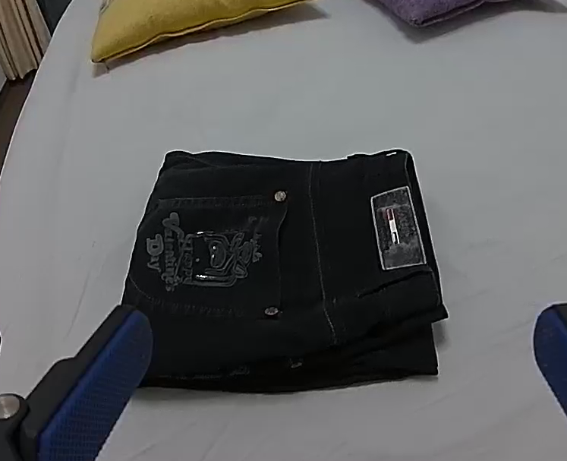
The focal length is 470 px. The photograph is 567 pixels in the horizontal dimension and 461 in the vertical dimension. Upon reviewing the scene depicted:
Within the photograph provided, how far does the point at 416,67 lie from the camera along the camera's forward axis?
2.063 ft

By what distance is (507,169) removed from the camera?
46.5cm

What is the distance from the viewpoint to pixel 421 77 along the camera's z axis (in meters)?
0.610

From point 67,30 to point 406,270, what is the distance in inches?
38.43

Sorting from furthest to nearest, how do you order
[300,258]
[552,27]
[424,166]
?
[552,27], [424,166], [300,258]

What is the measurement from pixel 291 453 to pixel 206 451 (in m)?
0.059

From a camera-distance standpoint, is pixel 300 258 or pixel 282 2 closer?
pixel 300 258

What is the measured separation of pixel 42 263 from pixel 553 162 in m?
0.565

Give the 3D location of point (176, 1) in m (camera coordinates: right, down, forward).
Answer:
(-0.195, -0.387, 0.727)

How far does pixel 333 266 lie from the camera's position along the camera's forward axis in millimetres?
362

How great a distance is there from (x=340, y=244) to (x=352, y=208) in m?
0.039

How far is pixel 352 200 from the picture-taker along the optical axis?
15.88 inches

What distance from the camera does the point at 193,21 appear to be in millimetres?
746

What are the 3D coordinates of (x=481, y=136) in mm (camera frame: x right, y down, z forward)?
(232, -108, 508)

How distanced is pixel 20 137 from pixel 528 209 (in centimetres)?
69.1

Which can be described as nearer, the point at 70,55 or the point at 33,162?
the point at 33,162

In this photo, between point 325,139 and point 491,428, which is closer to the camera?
point 491,428

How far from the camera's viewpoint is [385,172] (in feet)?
1.355

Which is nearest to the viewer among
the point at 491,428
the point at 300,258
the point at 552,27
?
the point at 491,428

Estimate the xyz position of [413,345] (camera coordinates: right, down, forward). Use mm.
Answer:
(95, 88, 335)

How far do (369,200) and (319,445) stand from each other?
0.680ft

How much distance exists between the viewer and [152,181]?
20.43 inches

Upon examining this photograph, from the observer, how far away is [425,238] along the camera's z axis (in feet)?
1.176
